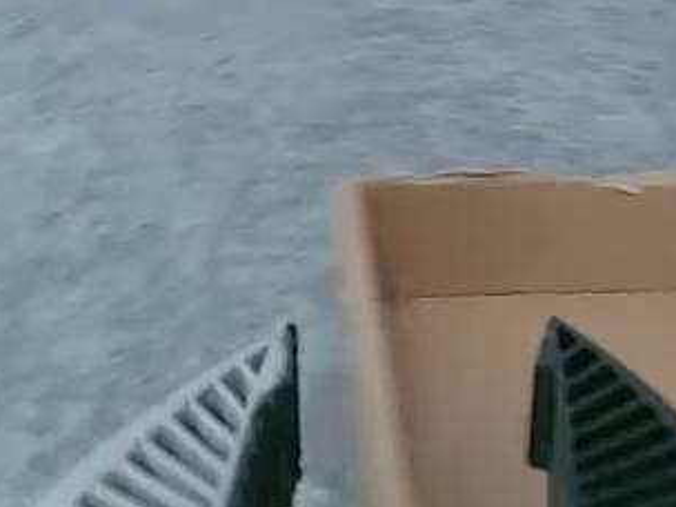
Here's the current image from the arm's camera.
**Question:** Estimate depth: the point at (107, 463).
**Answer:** 4.1 in

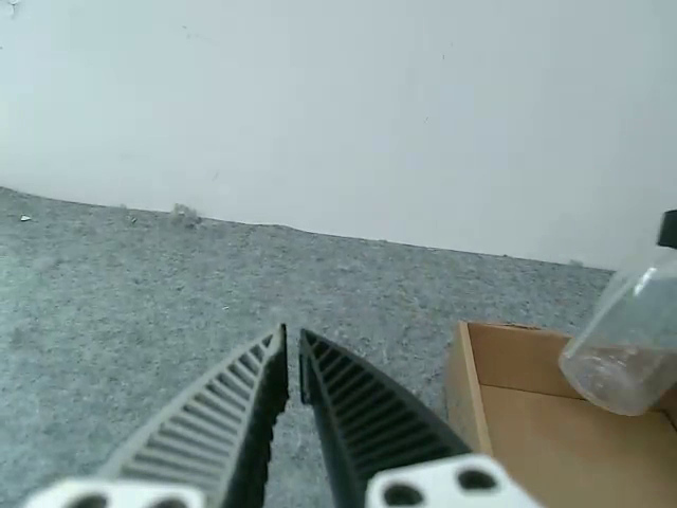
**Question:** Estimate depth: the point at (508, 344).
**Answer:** 12.1 in

